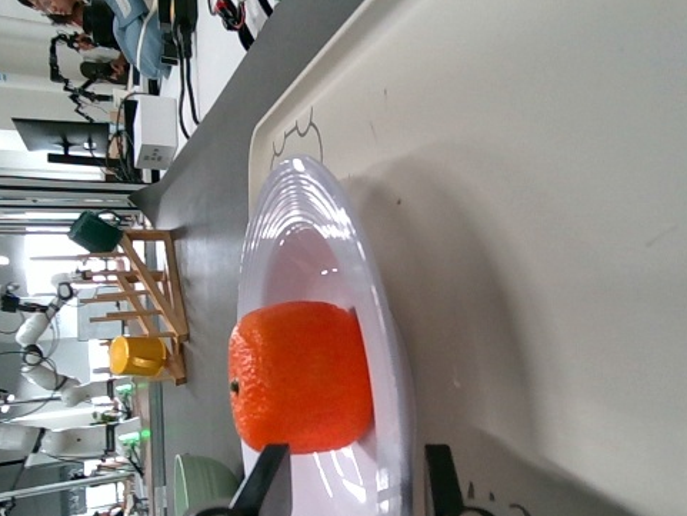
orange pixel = (302, 378)
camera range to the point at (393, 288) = 220 millimeters
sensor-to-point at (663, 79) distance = 110 millimeters
